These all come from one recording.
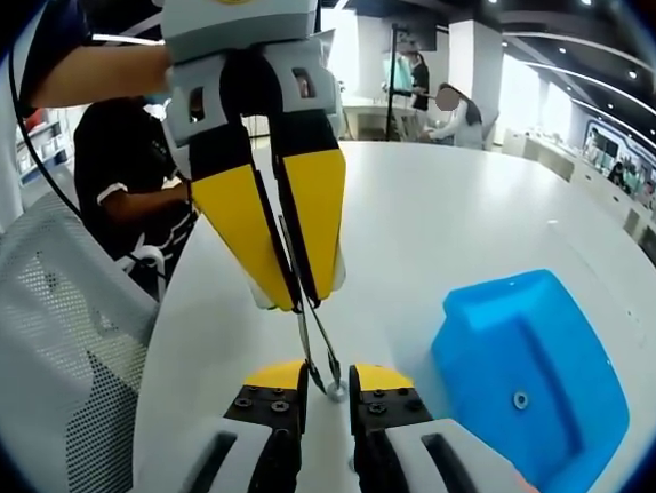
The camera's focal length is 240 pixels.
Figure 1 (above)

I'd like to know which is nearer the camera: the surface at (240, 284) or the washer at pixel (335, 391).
The washer at pixel (335, 391)
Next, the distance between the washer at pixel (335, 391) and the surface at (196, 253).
20.9 cm
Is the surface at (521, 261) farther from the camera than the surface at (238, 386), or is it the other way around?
The surface at (521, 261)
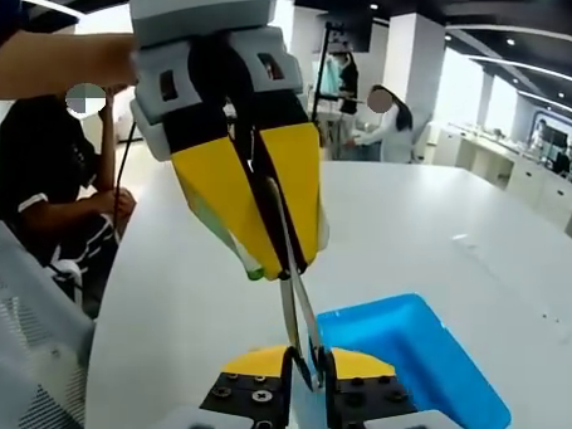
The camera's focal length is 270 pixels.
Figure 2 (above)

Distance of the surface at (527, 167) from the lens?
168.3 cm
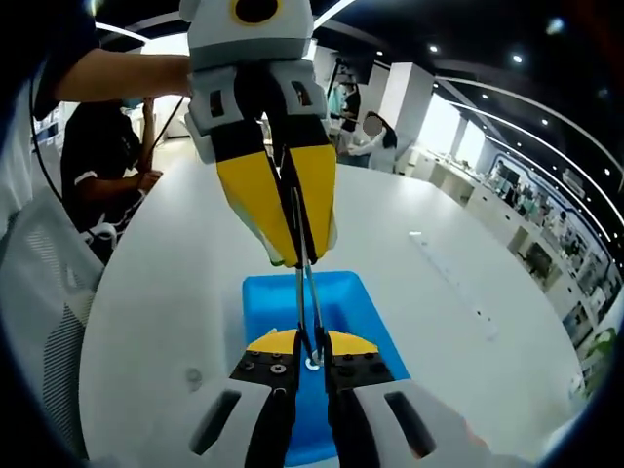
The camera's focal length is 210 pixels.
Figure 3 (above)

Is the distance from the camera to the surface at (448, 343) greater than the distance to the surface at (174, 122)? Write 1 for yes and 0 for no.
0
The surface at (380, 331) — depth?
17.1 cm
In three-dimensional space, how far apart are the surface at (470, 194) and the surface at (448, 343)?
304.5 cm
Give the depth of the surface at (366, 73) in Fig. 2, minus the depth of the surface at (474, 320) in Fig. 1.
359.4 cm
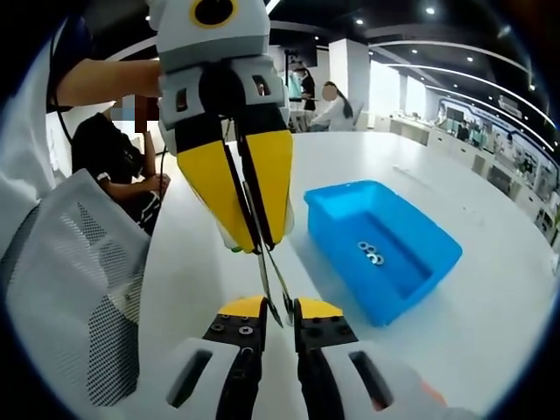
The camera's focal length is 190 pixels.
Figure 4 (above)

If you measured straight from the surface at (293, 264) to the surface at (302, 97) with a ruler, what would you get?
199.5 cm
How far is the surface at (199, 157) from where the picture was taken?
6.5 cm
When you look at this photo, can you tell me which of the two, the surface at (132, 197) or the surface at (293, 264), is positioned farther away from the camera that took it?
The surface at (132, 197)
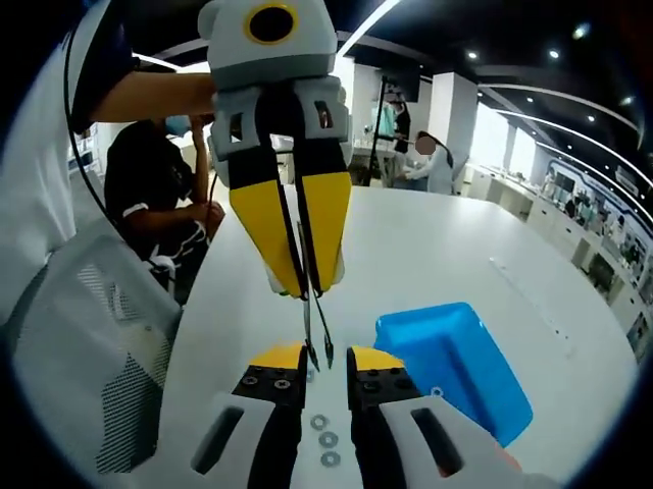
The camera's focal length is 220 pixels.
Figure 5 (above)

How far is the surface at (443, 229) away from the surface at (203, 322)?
53.8 cm
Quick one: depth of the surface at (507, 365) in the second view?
18.8 cm
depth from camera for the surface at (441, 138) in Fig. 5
328.1 cm
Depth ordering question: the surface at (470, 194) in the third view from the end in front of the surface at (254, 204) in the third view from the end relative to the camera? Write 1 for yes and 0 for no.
0
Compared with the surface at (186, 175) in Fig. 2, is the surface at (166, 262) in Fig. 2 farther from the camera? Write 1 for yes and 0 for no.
1
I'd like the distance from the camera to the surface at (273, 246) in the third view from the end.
7.3 cm
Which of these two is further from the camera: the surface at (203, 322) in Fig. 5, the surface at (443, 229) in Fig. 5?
The surface at (443, 229) in Fig. 5
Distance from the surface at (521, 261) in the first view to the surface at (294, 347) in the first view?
27.3 cm
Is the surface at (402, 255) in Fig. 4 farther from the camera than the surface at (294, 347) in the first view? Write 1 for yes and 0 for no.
1
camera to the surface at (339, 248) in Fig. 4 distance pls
16.7 cm
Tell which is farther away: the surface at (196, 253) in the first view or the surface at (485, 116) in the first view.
The surface at (485, 116) in the first view
